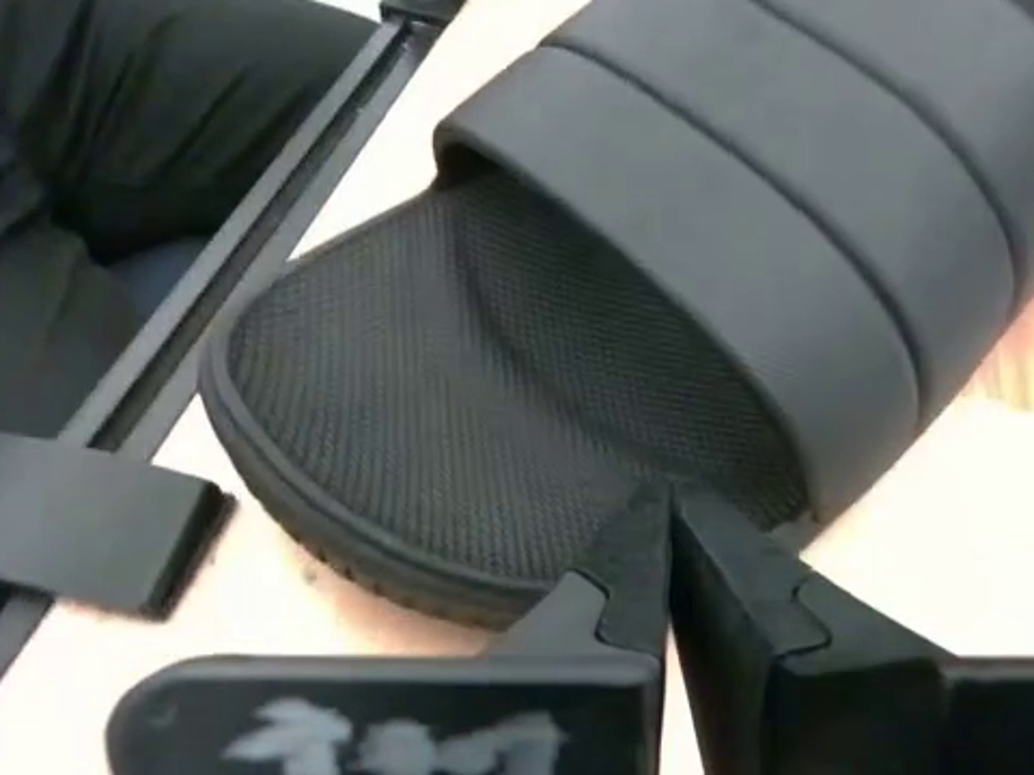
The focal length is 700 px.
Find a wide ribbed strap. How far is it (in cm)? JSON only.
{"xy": [662, 190], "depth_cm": 10.8}
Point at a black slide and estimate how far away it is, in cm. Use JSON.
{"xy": [694, 287], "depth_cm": 10.4}
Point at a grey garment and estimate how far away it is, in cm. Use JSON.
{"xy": [106, 110], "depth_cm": 46.9}
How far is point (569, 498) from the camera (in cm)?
11.5
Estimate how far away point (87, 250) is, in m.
0.46
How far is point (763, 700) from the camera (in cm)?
6.1
